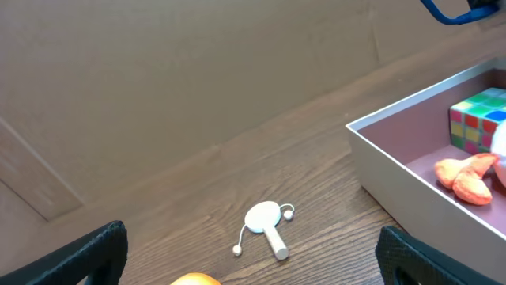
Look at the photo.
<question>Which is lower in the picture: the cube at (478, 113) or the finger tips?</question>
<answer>the finger tips</answer>
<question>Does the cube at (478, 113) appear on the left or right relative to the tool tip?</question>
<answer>right</answer>
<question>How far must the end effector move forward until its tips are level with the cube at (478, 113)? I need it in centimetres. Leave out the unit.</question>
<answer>19</answer>
